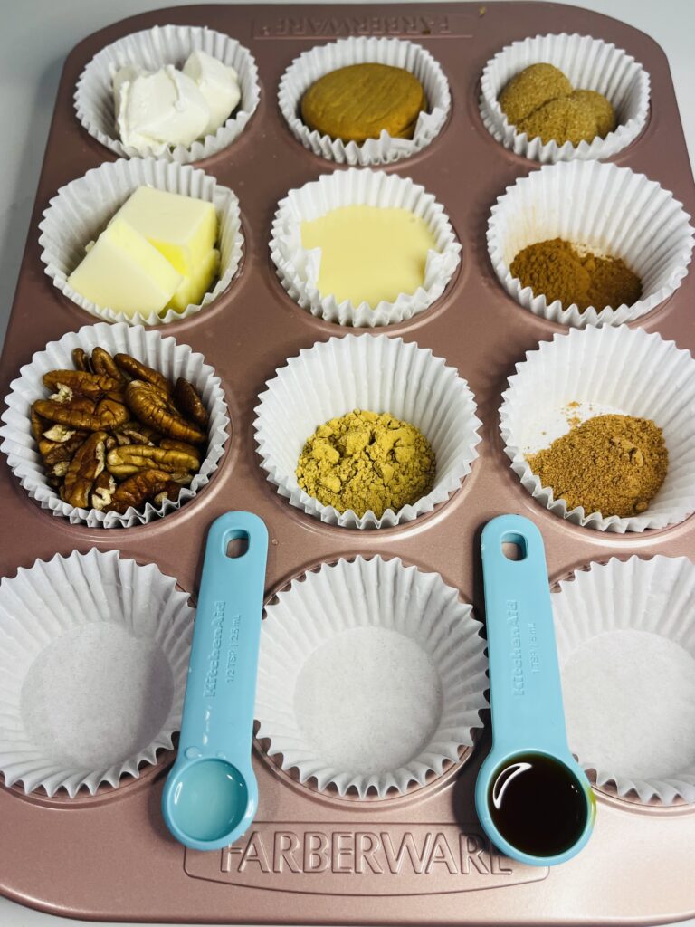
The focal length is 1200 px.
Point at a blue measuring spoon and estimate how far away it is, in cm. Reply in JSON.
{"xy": [526, 710], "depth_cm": 34.7}
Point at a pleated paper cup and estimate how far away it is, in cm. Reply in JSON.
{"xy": [369, 676], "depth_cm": 37.8}
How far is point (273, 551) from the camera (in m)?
0.383
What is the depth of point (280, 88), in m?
0.473
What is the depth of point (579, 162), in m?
0.443
